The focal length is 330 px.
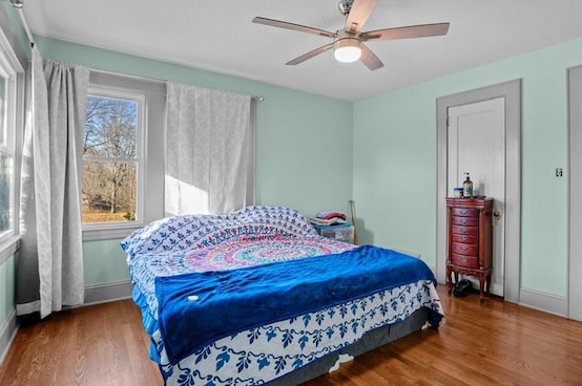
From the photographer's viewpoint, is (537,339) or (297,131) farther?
(297,131)

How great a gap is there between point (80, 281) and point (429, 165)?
398cm

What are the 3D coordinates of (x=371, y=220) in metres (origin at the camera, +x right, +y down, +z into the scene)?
(1.22, 0.42, 4.97)

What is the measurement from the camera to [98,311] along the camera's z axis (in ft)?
10.6

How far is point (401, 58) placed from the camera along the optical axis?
341 cm

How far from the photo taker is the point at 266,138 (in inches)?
173

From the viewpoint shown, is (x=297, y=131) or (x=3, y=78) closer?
(x=3, y=78)

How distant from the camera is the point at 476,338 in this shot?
2547mm

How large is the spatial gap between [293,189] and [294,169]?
0.92 ft

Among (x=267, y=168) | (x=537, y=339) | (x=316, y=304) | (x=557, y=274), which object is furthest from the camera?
(x=267, y=168)

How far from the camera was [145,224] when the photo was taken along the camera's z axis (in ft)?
11.7

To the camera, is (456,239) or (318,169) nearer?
(456,239)

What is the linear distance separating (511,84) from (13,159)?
466cm

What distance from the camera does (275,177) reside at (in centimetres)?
449

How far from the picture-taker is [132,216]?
143 inches

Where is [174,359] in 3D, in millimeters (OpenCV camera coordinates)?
(-535, 771, 1579)

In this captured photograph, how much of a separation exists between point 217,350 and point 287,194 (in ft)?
9.88

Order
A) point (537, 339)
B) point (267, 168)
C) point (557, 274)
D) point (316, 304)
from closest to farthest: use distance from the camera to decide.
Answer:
point (316, 304), point (537, 339), point (557, 274), point (267, 168)

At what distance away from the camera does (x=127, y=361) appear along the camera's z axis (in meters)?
2.31

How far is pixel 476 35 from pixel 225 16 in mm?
2153

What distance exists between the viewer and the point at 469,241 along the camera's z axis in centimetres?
342

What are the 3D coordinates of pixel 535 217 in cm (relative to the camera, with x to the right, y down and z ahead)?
(242, 24, 318)

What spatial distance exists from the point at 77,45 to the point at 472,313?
14.8ft
